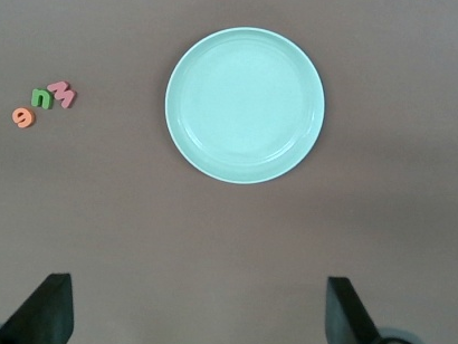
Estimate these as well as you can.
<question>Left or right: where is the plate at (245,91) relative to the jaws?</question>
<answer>right</answer>
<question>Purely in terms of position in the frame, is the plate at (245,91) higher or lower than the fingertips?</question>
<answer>higher</answer>
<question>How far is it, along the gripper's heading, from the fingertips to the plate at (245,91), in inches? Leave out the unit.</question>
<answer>15.7</answer>
